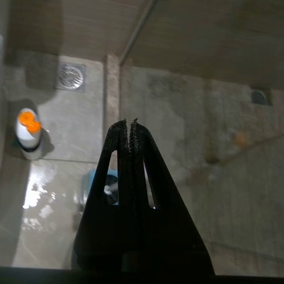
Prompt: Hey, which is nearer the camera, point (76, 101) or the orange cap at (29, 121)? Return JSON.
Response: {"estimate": "orange cap at (29, 121)"}

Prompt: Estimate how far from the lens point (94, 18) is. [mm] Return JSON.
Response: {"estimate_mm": 694}

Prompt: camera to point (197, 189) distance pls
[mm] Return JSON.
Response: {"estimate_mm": 896}

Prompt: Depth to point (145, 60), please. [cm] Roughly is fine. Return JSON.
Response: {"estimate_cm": 87}

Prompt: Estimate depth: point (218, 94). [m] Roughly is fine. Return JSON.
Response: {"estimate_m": 1.04}

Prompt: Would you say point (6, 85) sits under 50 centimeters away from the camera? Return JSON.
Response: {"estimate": false}

